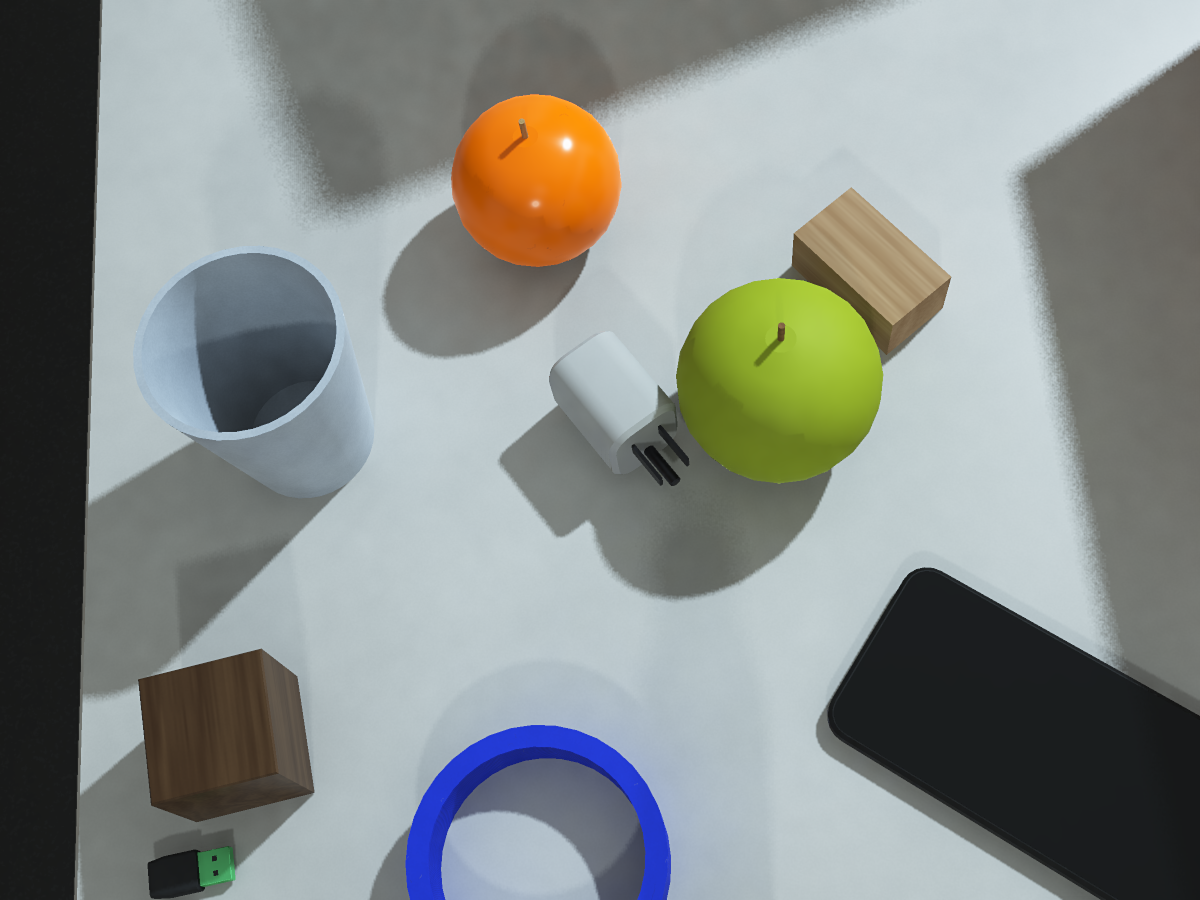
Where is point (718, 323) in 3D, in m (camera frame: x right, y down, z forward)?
(0.043, -0.046, 0.514)

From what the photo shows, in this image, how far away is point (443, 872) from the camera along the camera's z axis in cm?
51.3

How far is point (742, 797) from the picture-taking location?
0.513 metres

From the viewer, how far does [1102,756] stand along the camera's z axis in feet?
1.637

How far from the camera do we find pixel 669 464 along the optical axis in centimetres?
56.4

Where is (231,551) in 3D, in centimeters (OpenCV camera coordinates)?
(-14.8, 4.1, 56.8)

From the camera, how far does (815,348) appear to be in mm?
501

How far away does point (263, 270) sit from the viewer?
1.715 feet

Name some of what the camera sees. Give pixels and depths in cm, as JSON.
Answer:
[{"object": "cup", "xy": [258, 367], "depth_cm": 57.1}, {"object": "block", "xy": [870, 268], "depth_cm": 55.9}]

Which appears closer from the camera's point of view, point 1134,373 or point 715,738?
point 715,738

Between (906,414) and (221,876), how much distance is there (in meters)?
0.314

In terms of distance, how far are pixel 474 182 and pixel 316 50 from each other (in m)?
0.153

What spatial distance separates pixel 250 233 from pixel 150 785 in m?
0.251

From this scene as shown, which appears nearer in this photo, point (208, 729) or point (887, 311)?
point (208, 729)

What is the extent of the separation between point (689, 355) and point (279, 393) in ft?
0.590

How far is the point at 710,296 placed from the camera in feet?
1.938

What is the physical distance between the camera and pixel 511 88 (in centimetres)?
64.0

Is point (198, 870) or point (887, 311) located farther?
point (887, 311)
